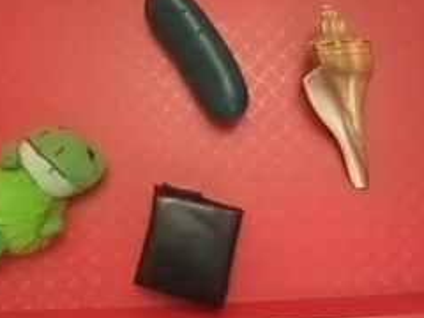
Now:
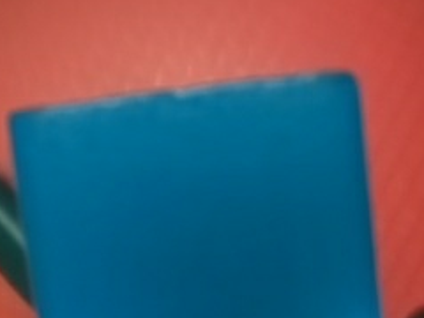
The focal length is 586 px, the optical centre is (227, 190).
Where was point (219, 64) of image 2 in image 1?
out of view
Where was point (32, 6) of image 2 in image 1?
out of view
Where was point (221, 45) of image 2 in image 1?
out of view
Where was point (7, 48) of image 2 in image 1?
out of view
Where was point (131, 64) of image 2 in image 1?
out of view
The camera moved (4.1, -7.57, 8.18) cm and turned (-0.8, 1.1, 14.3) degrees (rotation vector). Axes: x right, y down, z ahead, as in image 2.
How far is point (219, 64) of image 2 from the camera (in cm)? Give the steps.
In image 1: out of view, so can't triangulate
Depth by eye ≈ 21.5 cm
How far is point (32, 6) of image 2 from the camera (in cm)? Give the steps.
In image 1: out of view, so can't triangulate
Depth by eye ≈ 21.4 cm
